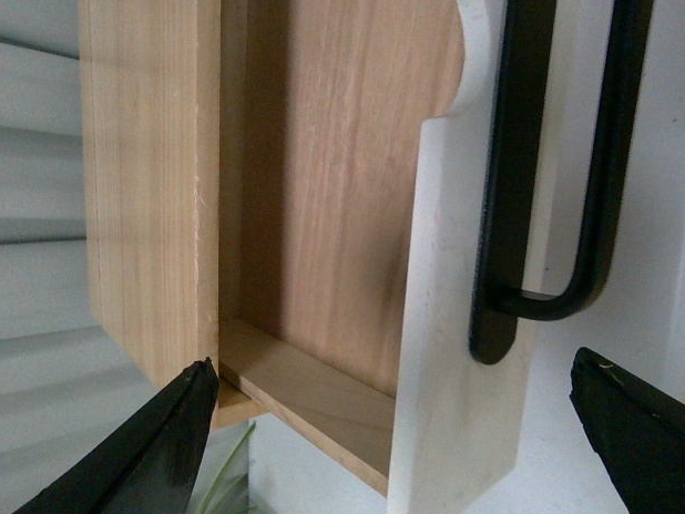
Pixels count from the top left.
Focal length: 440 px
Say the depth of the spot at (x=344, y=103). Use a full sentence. From the viewpoint of this photo, the spot at (x=344, y=103) is 245 mm away.
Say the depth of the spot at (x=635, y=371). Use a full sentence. From the viewpoint of this photo, the spot at (x=635, y=371) is 260 mm away.
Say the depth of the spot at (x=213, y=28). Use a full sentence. From the viewpoint of this photo, the spot at (x=213, y=28) is 200 mm away.
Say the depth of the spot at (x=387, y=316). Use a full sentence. From the viewpoint of this photo, the spot at (x=387, y=316) is 230 mm away.
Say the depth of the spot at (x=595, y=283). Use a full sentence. From the viewpoint of this photo, the spot at (x=595, y=283) is 125 mm away.
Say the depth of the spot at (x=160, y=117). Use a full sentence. From the viewpoint of this photo, the spot at (x=160, y=117) is 234 mm away.
